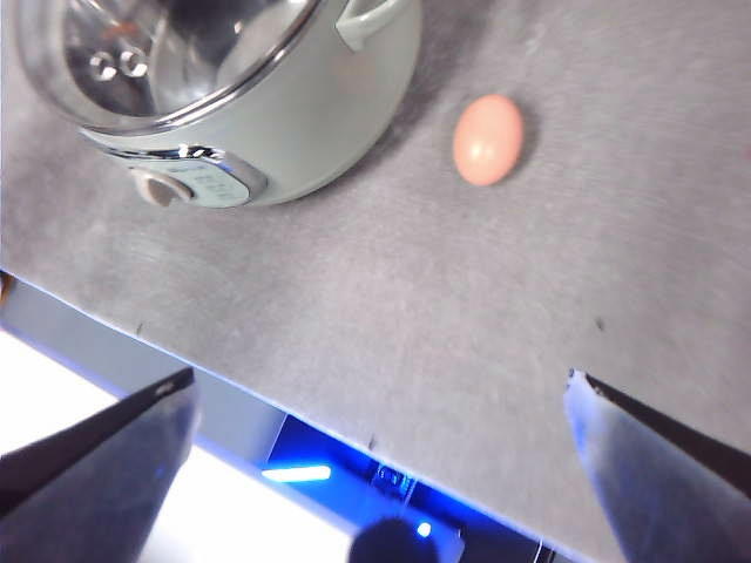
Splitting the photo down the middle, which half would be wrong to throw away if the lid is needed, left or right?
left
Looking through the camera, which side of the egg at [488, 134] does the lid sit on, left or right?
left
